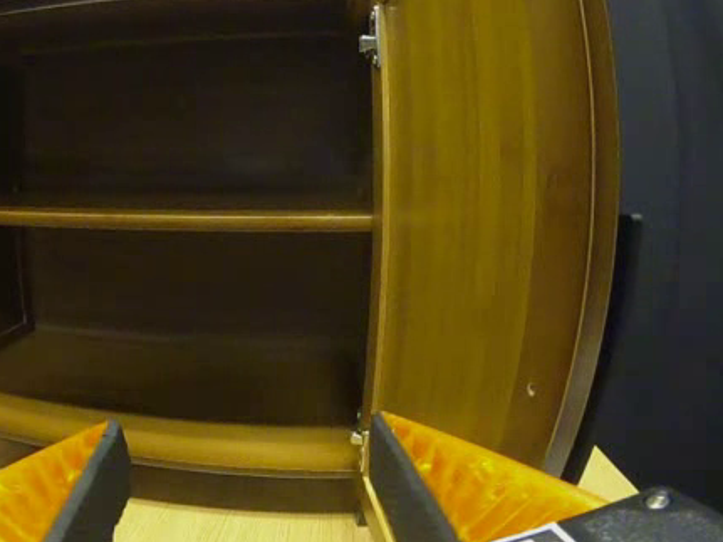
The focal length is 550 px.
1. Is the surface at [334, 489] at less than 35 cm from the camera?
No.
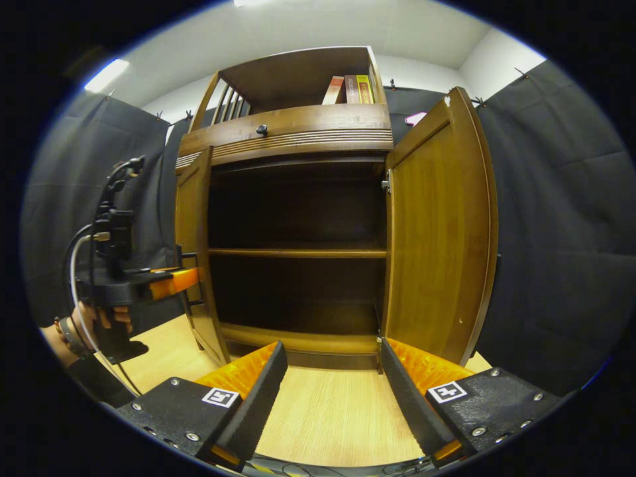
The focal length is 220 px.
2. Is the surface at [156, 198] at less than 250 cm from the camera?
Yes.
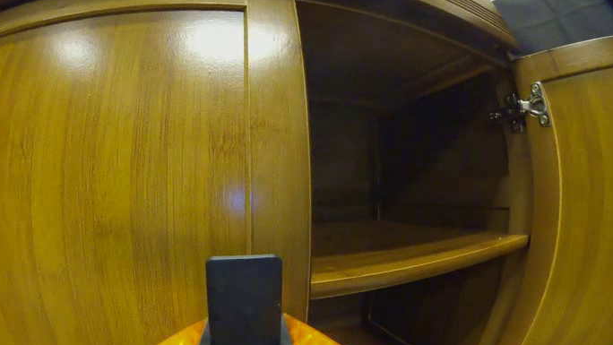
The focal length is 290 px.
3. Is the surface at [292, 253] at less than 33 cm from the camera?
Yes.
